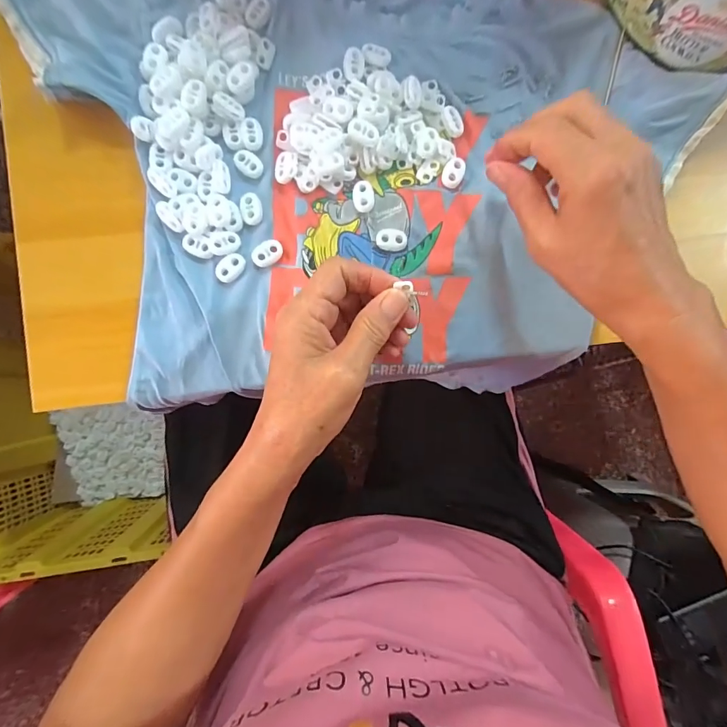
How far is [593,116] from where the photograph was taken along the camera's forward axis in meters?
0.22

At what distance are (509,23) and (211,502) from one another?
1.311 feet

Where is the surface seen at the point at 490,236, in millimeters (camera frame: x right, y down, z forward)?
(95, -95, 303)

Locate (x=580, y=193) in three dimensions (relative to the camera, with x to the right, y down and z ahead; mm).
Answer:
(114, -89, 213)

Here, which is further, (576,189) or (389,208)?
(389,208)

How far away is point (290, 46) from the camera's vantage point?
29.7 cm

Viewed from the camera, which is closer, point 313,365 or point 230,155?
point 313,365

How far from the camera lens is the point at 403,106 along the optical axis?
292mm

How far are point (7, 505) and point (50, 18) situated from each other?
68.2cm

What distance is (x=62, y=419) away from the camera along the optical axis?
0.75 meters

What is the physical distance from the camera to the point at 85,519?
680 millimetres

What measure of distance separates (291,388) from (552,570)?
0.34 meters

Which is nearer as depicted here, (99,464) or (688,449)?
(688,449)

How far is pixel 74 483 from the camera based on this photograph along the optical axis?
0.76 meters

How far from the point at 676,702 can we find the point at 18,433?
1.02 m

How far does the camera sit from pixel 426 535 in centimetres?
35.8

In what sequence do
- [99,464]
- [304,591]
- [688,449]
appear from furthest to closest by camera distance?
1. [99,464]
2. [304,591]
3. [688,449]

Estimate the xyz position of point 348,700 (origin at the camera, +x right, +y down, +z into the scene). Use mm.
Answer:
(-8, 180, 216)

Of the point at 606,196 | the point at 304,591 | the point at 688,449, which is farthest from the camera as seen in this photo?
the point at 304,591

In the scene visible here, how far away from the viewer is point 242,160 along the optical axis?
29.0 centimetres

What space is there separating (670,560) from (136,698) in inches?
23.46

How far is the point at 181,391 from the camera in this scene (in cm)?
28.8

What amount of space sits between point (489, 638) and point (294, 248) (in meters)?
0.30
